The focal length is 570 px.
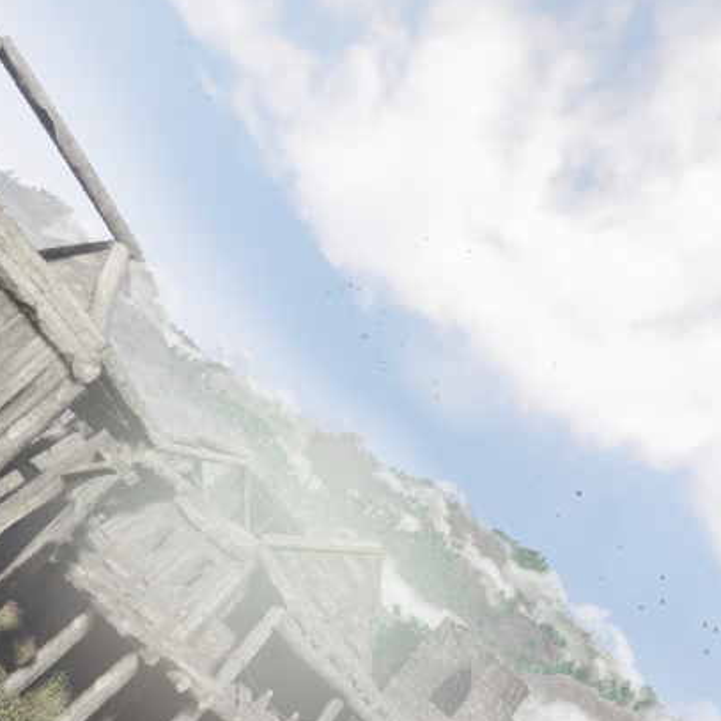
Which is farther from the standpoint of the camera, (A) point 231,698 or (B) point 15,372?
(A) point 231,698

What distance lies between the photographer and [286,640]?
14.1m

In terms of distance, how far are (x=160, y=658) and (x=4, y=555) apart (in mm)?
6519

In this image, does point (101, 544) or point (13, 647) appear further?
point (101, 544)

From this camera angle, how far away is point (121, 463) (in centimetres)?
892

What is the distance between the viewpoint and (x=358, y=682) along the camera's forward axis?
16159mm

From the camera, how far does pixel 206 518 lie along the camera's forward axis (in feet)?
57.9

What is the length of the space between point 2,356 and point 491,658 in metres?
29.2

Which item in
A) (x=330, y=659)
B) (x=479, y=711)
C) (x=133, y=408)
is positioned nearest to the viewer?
(x=133, y=408)

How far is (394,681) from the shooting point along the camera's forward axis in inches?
1200

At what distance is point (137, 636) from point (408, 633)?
32650 millimetres

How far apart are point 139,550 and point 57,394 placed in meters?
8.15

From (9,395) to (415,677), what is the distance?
91.6 feet

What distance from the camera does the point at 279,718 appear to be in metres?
17.6

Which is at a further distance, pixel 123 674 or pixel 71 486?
pixel 71 486

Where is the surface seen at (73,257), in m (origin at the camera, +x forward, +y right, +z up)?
(16.15, -7.46, 2.55)

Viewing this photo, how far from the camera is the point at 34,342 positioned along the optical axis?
10.9 meters

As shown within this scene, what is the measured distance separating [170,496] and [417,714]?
20.1 metres

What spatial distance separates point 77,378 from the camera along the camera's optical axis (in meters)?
11.3

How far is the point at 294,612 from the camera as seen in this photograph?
14060 millimetres

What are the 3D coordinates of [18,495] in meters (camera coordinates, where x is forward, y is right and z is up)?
(9.16, -5.24, -2.16)

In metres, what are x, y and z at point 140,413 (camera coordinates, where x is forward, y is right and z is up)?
(12.13, -4.46, -1.20)

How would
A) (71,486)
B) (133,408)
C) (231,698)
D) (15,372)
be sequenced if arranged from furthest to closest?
(71,486), (231,698), (133,408), (15,372)
